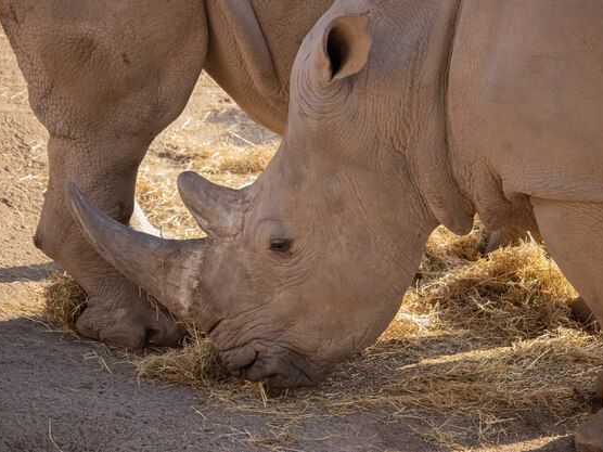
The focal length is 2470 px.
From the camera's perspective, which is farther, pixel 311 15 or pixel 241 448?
pixel 311 15

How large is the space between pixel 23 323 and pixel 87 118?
139 centimetres

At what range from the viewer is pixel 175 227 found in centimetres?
1438

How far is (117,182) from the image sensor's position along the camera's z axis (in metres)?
11.1

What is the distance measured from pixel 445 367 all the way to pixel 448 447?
160 cm

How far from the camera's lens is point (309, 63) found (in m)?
8.80

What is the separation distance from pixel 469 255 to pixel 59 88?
3405mm

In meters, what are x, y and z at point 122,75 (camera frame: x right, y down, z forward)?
(-0.77, -0.64, 10.57)

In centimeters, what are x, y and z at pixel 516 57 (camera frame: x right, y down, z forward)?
(70, -55, 808)

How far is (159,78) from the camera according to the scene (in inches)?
422

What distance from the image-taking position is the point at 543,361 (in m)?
10.9

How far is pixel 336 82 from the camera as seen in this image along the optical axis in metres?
8.79

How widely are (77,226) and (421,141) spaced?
2279mm

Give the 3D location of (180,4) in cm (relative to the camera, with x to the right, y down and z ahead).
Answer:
(-51, -93, 1044)

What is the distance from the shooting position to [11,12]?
10.7 meters

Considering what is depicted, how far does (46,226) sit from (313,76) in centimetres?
293

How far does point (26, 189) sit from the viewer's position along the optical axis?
594 inches

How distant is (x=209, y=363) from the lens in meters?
10.4

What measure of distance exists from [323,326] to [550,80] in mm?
1881

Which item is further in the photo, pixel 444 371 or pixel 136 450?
pixel 444 371
